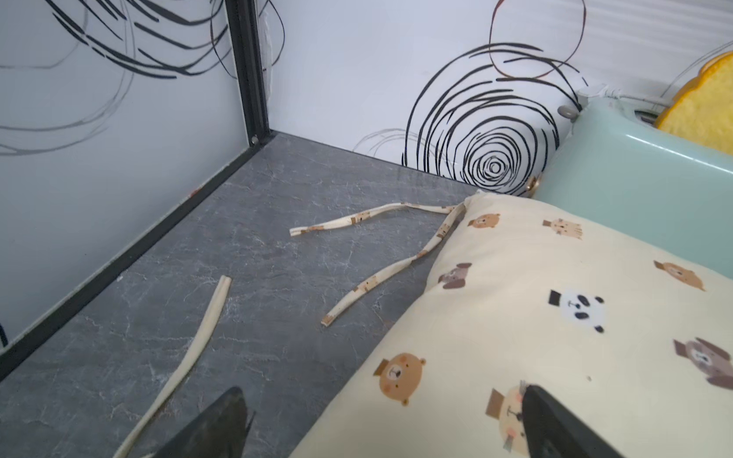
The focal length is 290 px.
1. Okay, the spot at pixel (317, 178) versus the spot at pixel (244, 293): which one's closer to the camera?
the spot at pixel (244, 293)
2. Using depth, how far is the spot at pixel (163, 75) from the spot at pixel (299, 228)?
23.1 centimetres
3. What is the depth value of the spot at pixel (163, 75)?
35.6 centimetres
4. Guess how far the spot at pixel (299, 228) is from the lens.
34.8 centimetres
5. Estimate the camera's range to the spot at pixel (574, 457).
6.6 centimetres
6. How much distance separates the camera from the spot at pixel (457, 295)?
19.5 centimetres
7. Report the depth value at the spot at pixel (561, 282).
19.3 centimetres
8. Compute the norm of the vector from the spot at pixel (561, 282) to the spot at pixel (317, 178).
32.5 centimetres
